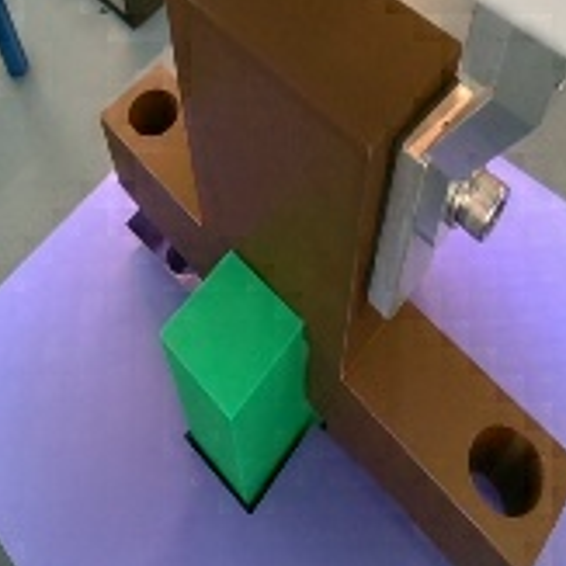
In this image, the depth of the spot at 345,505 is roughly 18.8 cm.
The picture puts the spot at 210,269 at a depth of 20.6 cm.
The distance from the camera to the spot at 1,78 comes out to 36.6 cm.
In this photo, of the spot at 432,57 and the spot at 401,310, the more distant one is the spot at 401,310.
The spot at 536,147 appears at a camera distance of 32.6 cm.
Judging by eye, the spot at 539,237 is 23.3 cm from the camera.
